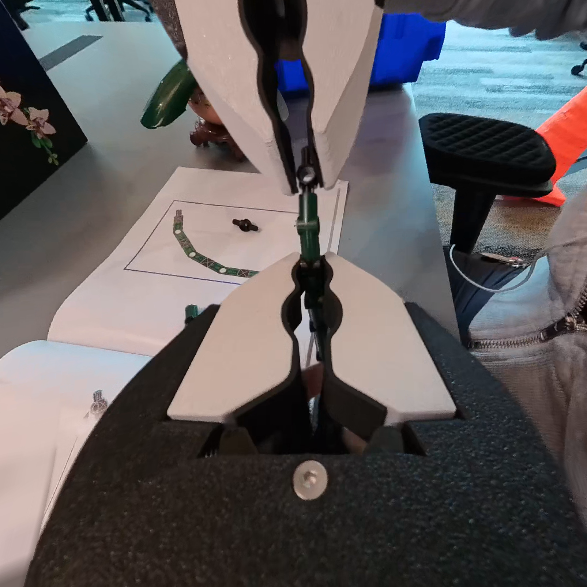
Q: what is distance of pixel <24, 42> to the camera
Roughly is fine.
A: 26 centimetres
Q: Distance of pixel <460, 91> from the lens? Roughly is fine.
A: 180 centimetres
Q: I'd like the distance from the camera to pixel <390, 125>. Roughly is fine.
A: 33 centimetres
Q: the depth at pixel <545, 283>? Roughly is fine.
A: 20 centimetres
Q: Who is nearer to the camera, pixel <347, 520> or pixel <265, 396>?
A: pixel <347, 520>
Q: Tell me how far into the scene pixel <37, 38> sits, measured from the camera. Roughly is fine.
A: 57 centimetres
